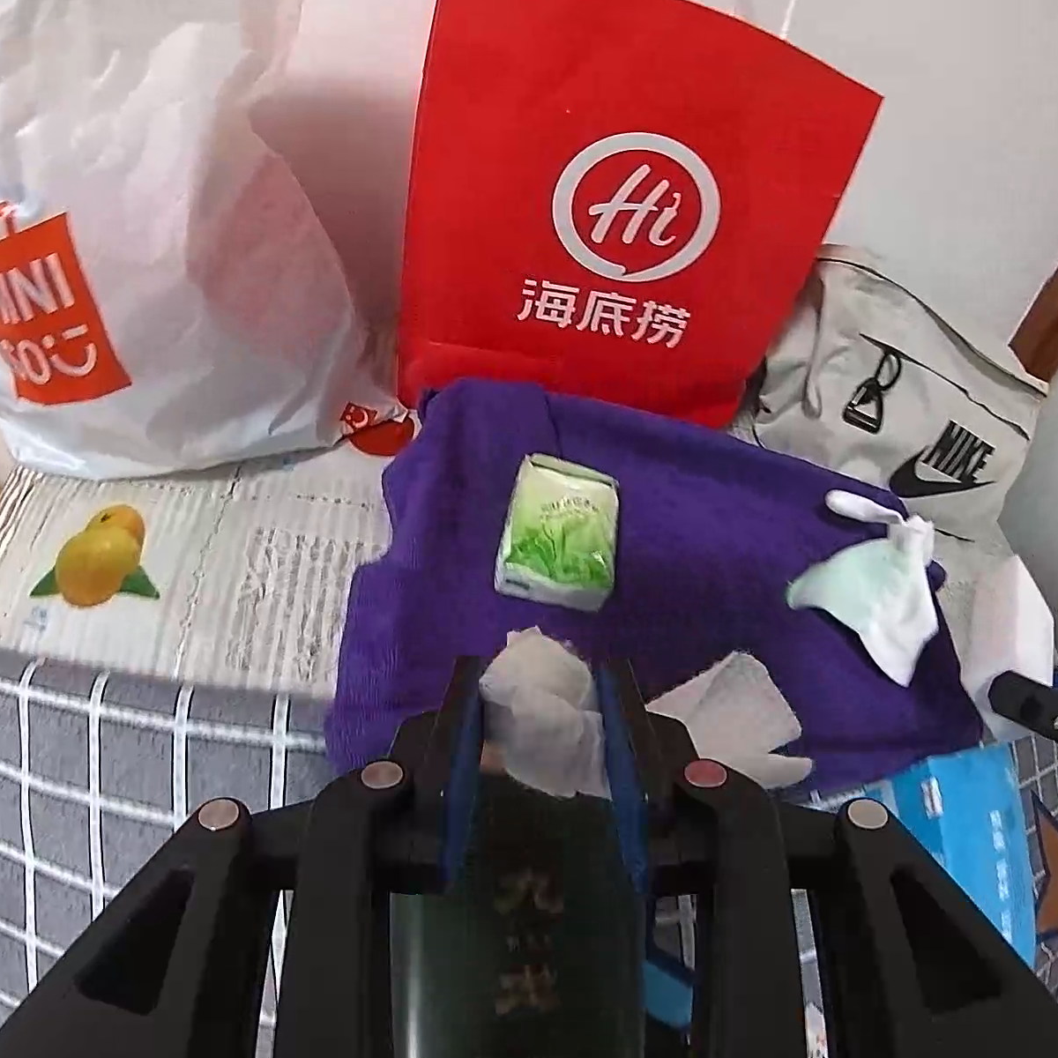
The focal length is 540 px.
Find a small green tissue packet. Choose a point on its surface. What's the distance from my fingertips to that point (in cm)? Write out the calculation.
Where the fingertips would meet: at (538, 675), depth ≈ 13.1 cm
Small green tissue packet: at (561, 524), depth ≈ 26.4 cm
Forward = object depth - fingertip depth = 26.4 - 13.1 = 13.3 cm
Right of the fingertips ≈ 1.1 cm
Down from the fingertips ≈ -4.0 cm
Total distance = sqrt(forward^2 + right^2 + down^2) = sqrt(13.3^2 + 1.1^2 + (-4.0)^2) = 13.9 cm
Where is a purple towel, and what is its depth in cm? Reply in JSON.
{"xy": [723, 520], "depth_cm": 32.9}
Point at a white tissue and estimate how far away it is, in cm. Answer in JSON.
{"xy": [992, 647], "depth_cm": 33.0}
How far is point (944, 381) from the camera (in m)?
0.31
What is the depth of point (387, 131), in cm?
26.8
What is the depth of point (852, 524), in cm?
33.9
